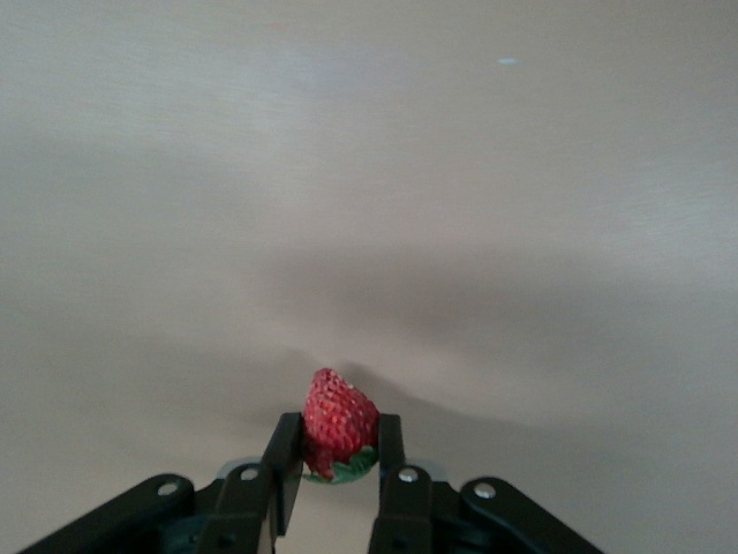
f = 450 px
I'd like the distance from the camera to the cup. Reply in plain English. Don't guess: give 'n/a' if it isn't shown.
n/a
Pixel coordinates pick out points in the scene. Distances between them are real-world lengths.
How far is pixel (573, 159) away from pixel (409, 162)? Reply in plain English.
Close to 2.4 inches.
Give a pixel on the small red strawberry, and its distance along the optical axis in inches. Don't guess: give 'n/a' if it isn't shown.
(337, 421), 6.1 inches
